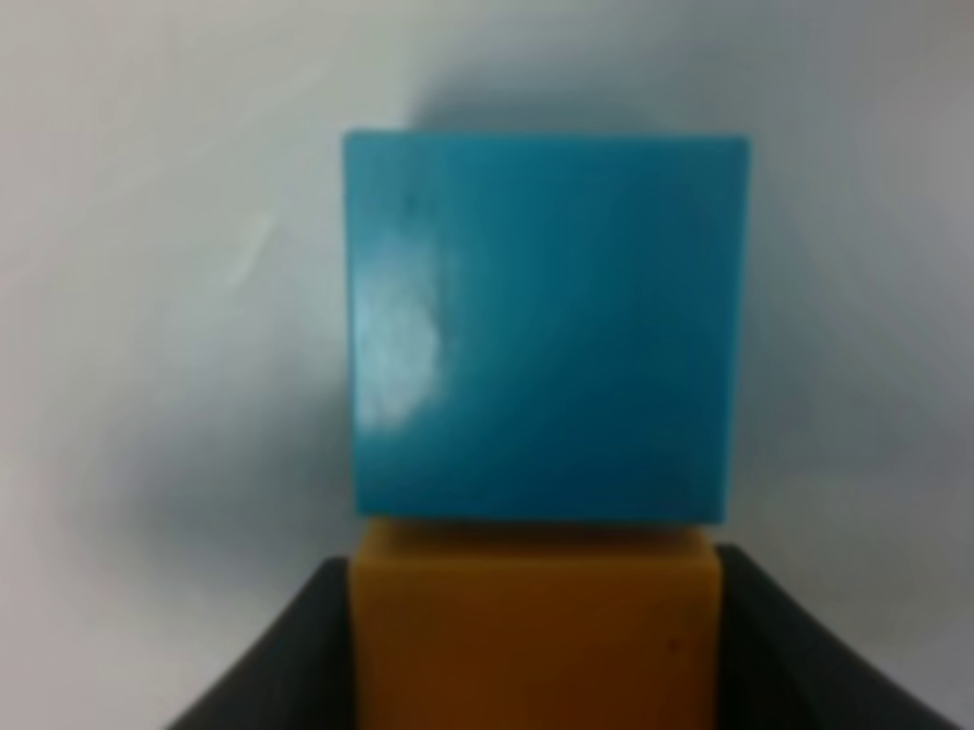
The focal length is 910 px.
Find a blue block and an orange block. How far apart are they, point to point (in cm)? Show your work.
Blue block: at (545, 282), depth ≈ 9.7 cm
Orange block: at (492, 627), depth ≈ 10.4 cm
Offset across the image ≈ 3.9 cm
Depth offset = 10.4 - 9.7 = 0.7 cm
Total distance = √(offset across the image² + depth offset²) = √(3.9² + 0.7²) = 4.0 cm
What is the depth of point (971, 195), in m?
0.128
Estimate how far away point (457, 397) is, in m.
0.100
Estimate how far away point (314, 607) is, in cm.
10.2
